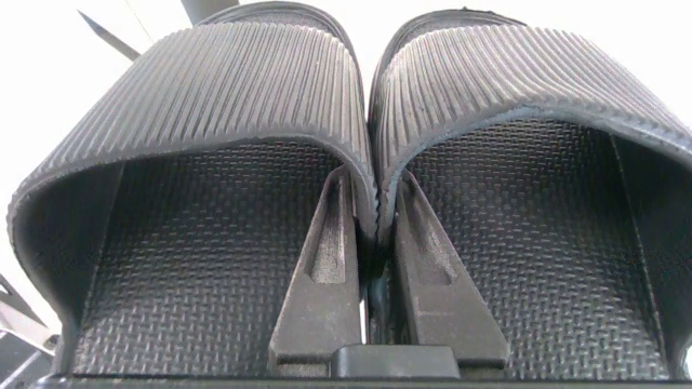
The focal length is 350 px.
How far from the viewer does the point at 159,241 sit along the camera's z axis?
11.5 centimetres

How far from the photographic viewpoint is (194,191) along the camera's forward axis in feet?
0.401

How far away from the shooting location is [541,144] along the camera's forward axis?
13.0 centimetres

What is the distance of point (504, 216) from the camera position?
0.121 metres

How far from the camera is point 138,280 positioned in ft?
0.362

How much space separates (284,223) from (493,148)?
0.080 meters

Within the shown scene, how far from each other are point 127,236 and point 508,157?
0.442ft

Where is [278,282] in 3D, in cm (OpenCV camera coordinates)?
(-2.1, 2.8, 11.0)

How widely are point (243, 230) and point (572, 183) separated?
116mm

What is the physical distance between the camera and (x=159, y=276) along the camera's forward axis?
0.365 feet

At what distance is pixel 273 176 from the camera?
4.88 inches

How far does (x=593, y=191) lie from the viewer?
0.124m

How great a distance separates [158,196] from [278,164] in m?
0.042

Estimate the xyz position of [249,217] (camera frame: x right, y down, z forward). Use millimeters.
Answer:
(-32, 8, 119)

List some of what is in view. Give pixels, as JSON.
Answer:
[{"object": "black slippers", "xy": [372, 162]}]
